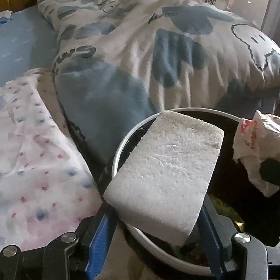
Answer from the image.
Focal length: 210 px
Question: For a two-finger grasp, how wide is the white foam block at 168,174 in cm?
Answer: 4.6 centimeters

